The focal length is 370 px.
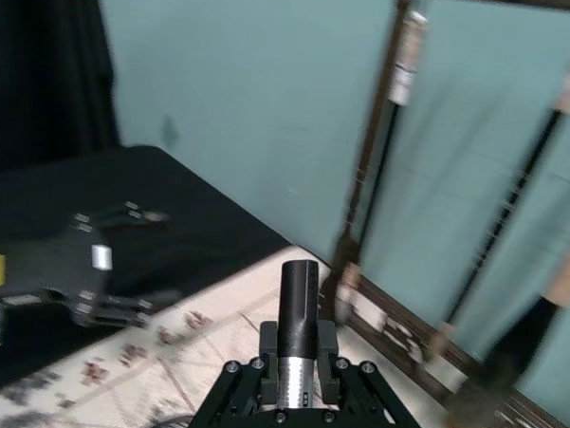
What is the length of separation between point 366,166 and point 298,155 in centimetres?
21.1

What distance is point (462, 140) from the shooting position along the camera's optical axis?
1.099ft

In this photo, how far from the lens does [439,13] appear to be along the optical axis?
1.029 ft

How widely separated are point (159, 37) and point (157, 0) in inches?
2.21

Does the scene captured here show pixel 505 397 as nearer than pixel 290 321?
No

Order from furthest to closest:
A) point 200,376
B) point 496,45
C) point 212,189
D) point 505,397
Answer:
1. point 212,189
2. point 200,376
3. point 496,45
4. point 505,397

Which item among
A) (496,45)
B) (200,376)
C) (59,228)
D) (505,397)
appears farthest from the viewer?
(59,228)

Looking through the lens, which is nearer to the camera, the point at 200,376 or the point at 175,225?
the point at 200,376

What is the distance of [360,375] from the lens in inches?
5.60

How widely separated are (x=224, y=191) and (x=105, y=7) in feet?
1.521

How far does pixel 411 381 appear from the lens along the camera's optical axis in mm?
372

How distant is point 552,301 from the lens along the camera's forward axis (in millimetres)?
200

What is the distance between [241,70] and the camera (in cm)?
51.3

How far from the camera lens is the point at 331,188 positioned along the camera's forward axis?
1.529ft

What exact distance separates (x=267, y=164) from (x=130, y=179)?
27.1 cm

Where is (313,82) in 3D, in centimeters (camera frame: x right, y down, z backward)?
(3.3, -15.2, -43.1)

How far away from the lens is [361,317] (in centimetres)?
36.5

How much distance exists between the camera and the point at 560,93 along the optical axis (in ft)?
0.579

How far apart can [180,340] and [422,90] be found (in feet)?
1.128

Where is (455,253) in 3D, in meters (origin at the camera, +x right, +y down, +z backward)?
(0.171, 0.040, -0.375)

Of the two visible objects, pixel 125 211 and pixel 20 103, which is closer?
pixel 125 211

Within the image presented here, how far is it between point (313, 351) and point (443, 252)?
0.272m

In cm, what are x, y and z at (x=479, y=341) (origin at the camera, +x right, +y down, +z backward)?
(20.1, 13.1, -38.6)
